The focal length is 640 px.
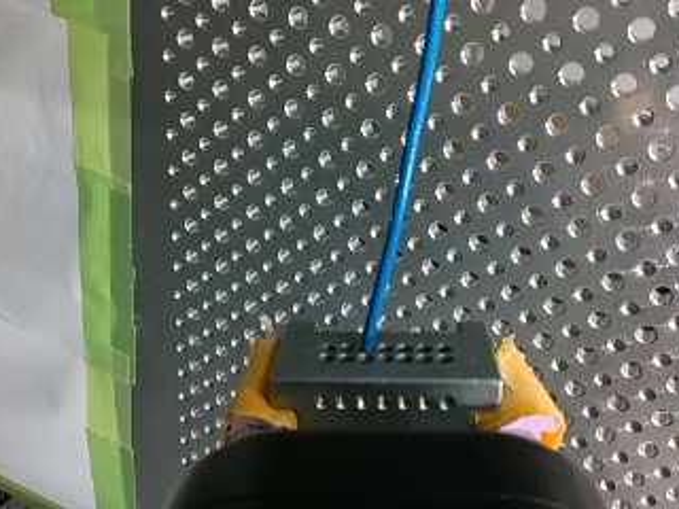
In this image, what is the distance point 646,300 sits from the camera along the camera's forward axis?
0.881 ft

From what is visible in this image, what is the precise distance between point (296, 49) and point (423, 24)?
0.061 meters

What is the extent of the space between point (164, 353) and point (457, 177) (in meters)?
0.238

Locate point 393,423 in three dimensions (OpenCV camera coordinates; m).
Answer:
(0.009, 0.030, 0.111)

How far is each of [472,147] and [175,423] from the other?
294 mm

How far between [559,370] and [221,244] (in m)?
0.191

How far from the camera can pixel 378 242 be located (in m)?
0.316

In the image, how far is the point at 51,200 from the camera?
0.412 metres

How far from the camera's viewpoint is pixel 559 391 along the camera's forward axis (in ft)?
1.001

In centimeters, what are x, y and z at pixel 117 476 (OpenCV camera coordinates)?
(-17.3, 17.4, 50.9)

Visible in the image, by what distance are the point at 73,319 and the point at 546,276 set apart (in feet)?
1.067

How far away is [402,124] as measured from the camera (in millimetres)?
285

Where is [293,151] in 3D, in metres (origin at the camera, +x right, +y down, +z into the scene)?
(-0.022, -0.051, 0.318)

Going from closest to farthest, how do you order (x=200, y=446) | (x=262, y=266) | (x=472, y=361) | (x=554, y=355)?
(x=472, y=361) → (x=554, y=355) → (x=262, y=266) → (x=200, y=446)

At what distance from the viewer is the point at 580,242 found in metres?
0.271

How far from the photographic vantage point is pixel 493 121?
0.875 feet

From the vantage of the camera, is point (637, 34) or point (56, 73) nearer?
point (637, 34)

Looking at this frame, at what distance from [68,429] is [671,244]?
0.455 metres

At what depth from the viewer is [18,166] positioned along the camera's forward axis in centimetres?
41.4

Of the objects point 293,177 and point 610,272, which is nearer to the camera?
point 610,272

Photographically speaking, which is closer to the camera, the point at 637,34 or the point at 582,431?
the point at 637,34

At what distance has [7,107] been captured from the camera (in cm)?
39.5

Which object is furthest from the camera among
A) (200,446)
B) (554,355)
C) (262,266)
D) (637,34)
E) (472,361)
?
(200,446)
